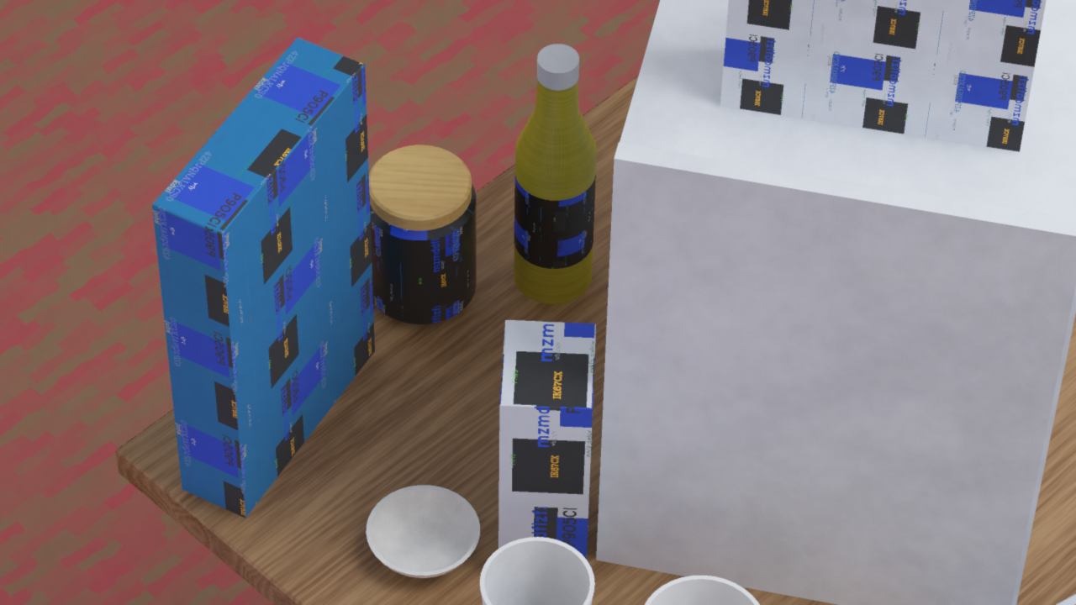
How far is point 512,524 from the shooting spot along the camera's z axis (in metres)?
2.327

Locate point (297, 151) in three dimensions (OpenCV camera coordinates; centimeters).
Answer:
(-16.1, -10.1, 223.6)

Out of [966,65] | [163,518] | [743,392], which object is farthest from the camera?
[163,518]

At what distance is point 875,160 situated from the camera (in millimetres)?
2077

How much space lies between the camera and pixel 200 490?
2.407m

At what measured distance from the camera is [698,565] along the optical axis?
7.745 ft

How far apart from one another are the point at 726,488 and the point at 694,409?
82 mm

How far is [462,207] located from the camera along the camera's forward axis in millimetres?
2453

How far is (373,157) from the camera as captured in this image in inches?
154.22

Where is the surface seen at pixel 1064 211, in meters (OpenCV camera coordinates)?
(0.323, -0.056, 2.051)

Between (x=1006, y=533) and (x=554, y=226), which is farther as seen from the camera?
(x=554, y=226)

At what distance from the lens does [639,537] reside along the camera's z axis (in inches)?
92.60

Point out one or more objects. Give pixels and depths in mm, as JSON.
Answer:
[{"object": "bottle", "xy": [555, 186], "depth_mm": 2446}, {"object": "jar", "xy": [422, 234], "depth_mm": 2450}]

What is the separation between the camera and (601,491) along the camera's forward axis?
7.622ft

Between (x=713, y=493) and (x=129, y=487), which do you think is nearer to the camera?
(x=713, y=493)

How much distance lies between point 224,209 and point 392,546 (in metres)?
0.320

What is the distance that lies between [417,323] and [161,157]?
144.8cm

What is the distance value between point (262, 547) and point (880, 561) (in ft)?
1.440
